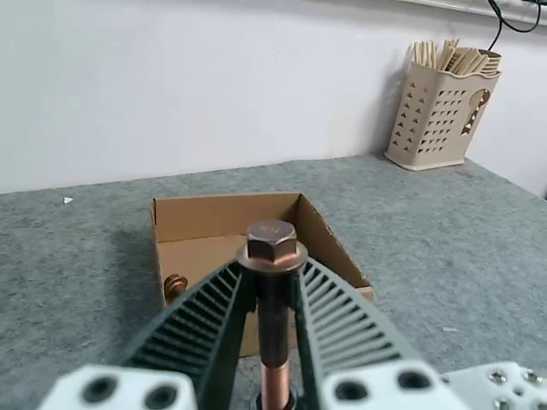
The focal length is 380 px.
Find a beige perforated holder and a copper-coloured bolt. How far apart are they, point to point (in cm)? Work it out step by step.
Beige perforated holder: pixel (440, 111), depth ≈ 58.1 cm
Copper-coloured bolt: pixel (271, 242), depth ≈ 11.7 cm
Offset in the image plane ≈ 29.4 cm
Depth offset = 58.1 - 11.7 = 46.4 cm
Straight-line distance = √(offset in the image plane² + depth offset²) = √(29.4² + 46.4²) = 54.9 cm
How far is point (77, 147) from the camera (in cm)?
43.7
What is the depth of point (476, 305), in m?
0.37
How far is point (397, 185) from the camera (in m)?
0.57
